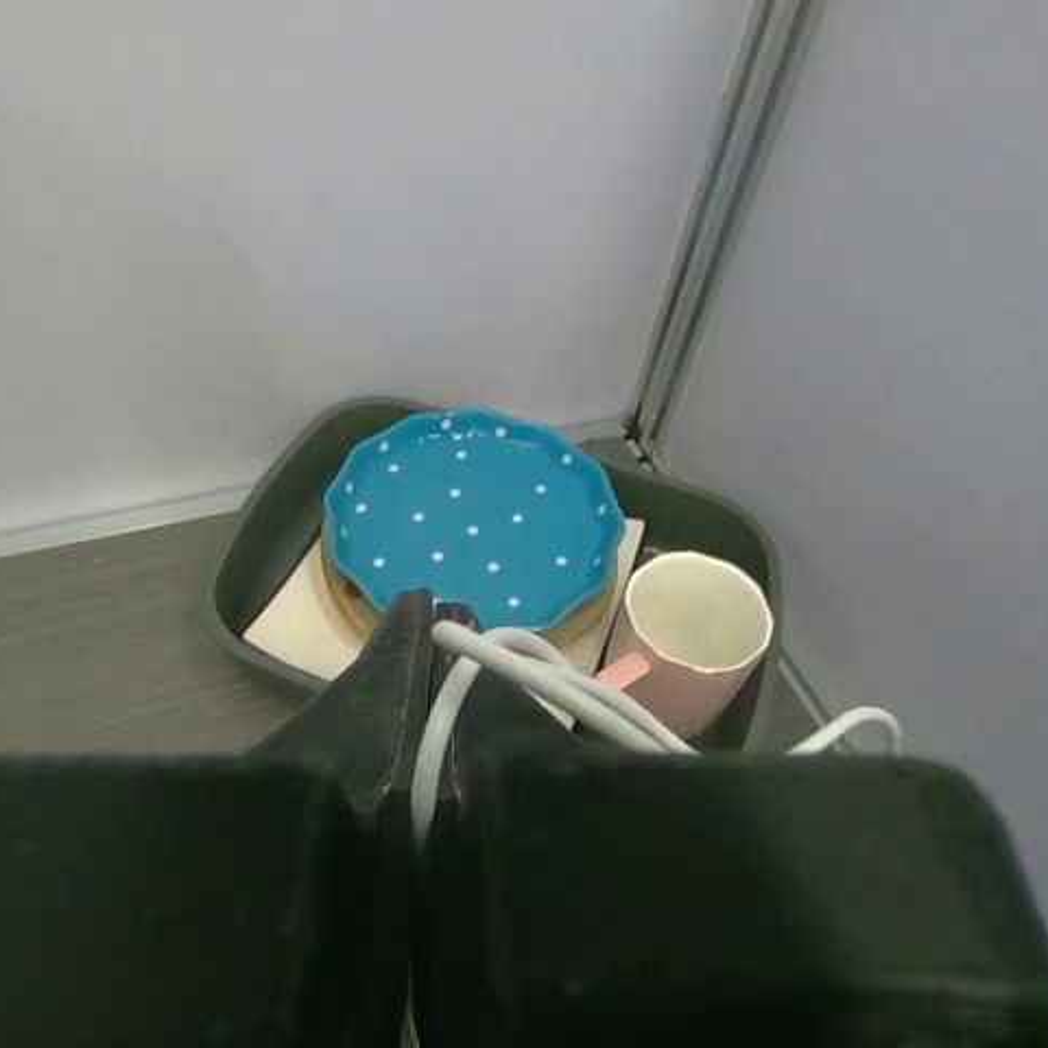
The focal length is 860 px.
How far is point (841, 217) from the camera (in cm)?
52.9
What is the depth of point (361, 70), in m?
0.49
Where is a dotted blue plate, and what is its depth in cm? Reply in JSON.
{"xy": [477, 514], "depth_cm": 58.2}
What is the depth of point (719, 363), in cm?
67.6
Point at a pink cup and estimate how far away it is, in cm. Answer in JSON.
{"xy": [695, 625], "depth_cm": 48.2}
